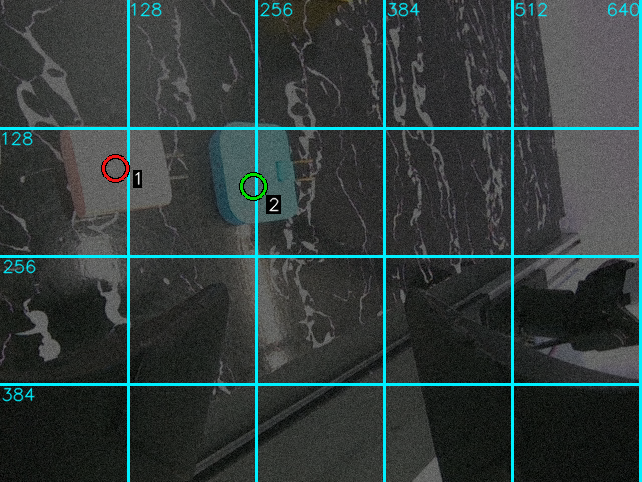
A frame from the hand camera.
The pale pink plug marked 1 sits 0.190 m from the camera.
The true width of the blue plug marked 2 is 0.056 m.
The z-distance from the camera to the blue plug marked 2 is 0.250 m.
